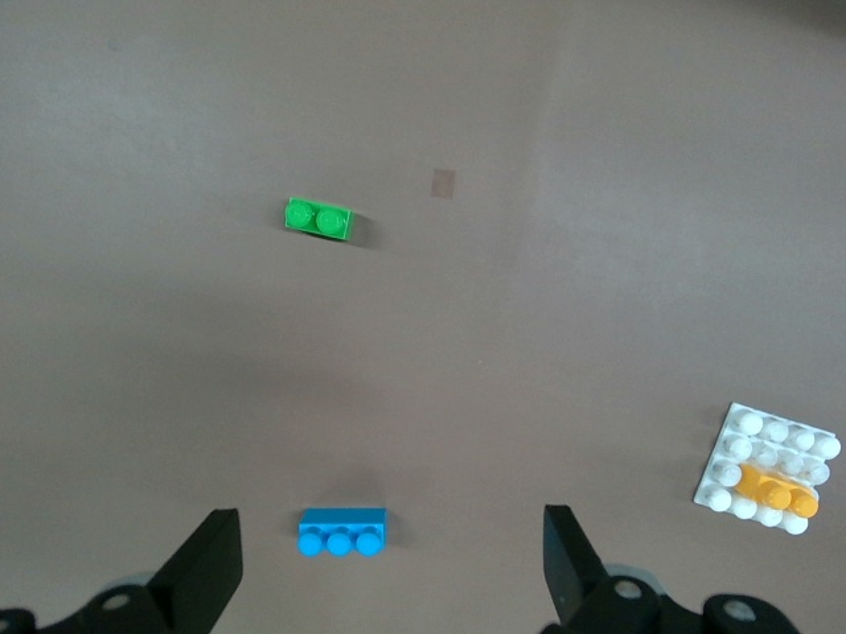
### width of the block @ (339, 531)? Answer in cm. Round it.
The block @ (339, 531): about 5cm.

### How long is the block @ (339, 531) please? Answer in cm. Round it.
Roughly 10cm.

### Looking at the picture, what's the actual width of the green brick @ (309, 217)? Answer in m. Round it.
It's about 0.03m across.

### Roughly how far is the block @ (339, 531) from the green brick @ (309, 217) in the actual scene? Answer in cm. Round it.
Looks like 35cm.

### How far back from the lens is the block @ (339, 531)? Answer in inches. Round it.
Maybe 23in.

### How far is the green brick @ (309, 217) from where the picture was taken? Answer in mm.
About 510mm from the camera.

